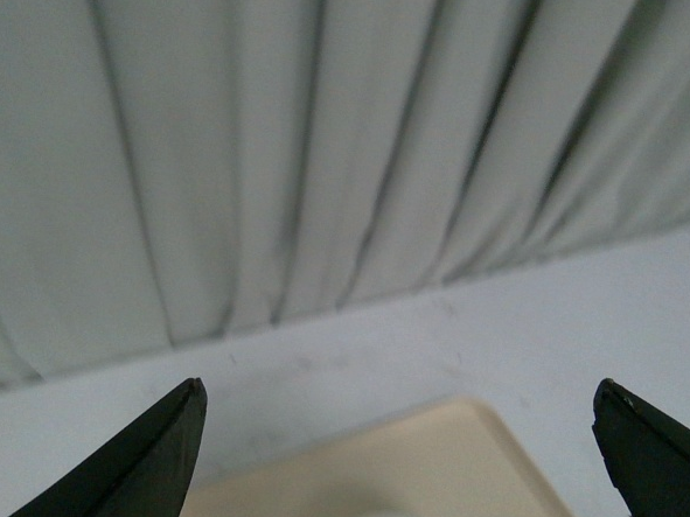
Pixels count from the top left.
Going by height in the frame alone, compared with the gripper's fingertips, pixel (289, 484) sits lower.
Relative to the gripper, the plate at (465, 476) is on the right.
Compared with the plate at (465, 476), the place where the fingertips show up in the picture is higher.
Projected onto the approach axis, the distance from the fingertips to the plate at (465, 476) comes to 18 cm.
